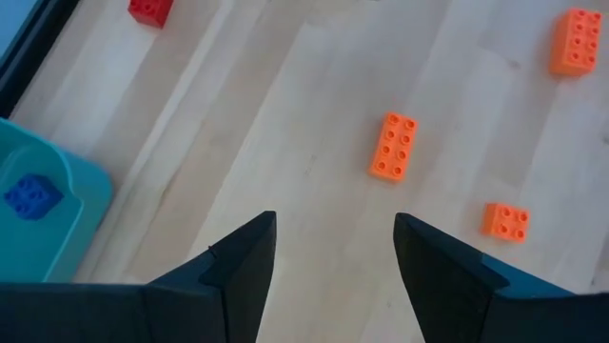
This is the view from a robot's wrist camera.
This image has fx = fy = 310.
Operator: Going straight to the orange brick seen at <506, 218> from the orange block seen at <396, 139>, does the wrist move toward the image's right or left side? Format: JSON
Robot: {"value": "right"}
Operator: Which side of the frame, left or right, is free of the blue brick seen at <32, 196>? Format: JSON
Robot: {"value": "right"}
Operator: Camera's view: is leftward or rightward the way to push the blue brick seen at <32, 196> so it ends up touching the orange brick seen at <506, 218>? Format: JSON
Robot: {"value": "rightward"}
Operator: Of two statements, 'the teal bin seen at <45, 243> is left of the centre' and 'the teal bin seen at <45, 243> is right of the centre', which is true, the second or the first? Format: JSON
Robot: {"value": "the first"}
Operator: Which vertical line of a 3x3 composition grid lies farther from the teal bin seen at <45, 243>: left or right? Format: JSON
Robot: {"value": "right"}
